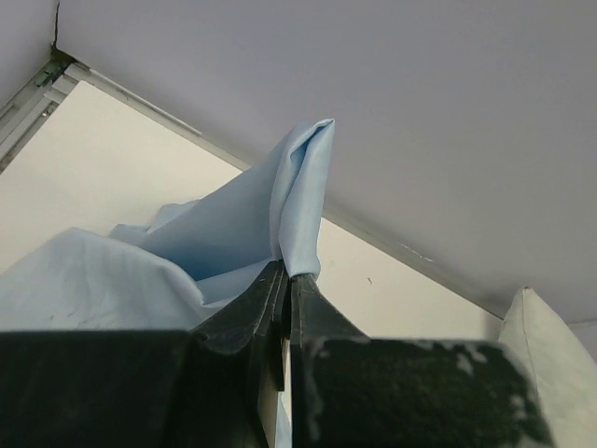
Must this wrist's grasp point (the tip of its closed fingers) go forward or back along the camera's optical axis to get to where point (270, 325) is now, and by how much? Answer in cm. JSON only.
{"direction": "back", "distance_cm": 6.5}

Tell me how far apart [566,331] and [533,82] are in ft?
1.786

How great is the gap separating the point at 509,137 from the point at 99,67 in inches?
21.68

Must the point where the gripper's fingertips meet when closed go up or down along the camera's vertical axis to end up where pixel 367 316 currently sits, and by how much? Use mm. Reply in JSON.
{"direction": "down", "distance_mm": 134}

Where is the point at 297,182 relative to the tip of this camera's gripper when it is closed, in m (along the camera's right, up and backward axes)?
(0.004, 0.032, 0.019)

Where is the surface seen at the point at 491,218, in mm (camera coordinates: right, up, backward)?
(322, 13, -616)

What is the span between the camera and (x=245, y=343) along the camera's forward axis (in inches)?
2.73

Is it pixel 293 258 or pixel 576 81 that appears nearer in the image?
pixel 293 258

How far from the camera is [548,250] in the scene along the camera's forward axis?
0.663 metres

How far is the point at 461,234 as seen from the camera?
66.7 centimetres

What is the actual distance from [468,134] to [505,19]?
149mm

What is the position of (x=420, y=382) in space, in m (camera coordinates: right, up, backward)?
(0.011, -0.014, -0.032)

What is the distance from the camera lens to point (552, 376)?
62.2 centimetres

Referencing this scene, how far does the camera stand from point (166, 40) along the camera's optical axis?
44.2cm

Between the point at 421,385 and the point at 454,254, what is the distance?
29.77 inches

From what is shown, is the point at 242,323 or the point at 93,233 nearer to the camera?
the point at 242,323

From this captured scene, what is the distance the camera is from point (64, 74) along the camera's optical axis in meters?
0.485

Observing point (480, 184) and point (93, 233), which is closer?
point (93, 233)

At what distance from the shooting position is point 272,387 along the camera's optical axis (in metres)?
0.084

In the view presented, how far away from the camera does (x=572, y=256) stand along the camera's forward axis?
666mm

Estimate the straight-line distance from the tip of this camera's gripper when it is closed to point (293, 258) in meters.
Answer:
0.023

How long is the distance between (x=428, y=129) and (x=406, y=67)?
3.84 inches

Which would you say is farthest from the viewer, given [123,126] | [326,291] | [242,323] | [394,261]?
[394,261]

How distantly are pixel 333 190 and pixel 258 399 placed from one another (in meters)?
0.573

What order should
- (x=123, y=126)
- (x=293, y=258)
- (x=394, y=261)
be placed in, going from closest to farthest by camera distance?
(x=293, y=258) → (x=123, y=126) → (x=394, y=261)

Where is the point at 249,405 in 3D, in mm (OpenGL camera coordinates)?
(-8, -30, -61)

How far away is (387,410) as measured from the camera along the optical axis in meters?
0.031
